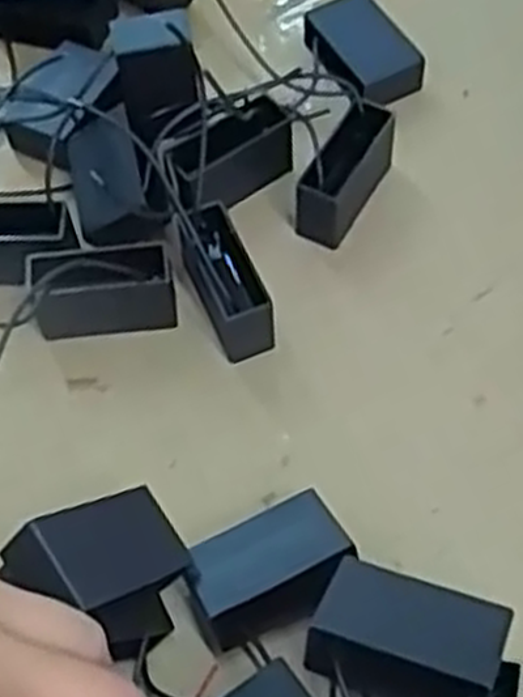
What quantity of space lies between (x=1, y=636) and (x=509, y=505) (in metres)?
0.168

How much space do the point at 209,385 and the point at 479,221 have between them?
12.4 cm

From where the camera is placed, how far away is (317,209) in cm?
37.7

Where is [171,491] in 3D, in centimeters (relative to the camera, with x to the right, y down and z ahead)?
(-2.9, 4.7, 33.0)

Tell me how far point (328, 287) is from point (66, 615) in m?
0.168

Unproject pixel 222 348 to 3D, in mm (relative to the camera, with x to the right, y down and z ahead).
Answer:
(-14, 0, 357)

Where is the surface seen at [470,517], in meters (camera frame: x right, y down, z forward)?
(0.068, 0.055, 0.323)

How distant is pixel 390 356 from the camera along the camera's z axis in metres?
0.355

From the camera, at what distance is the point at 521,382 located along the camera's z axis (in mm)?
348

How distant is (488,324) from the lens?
36.0 cm

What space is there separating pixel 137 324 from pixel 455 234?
0.410 feet

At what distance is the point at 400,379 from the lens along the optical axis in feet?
1.148

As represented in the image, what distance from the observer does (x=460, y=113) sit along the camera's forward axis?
0.413m

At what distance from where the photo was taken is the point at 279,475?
33.3 centimetres

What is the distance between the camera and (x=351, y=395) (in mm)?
348

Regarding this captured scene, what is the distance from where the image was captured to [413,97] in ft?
1.372

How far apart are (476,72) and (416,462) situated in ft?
0.591
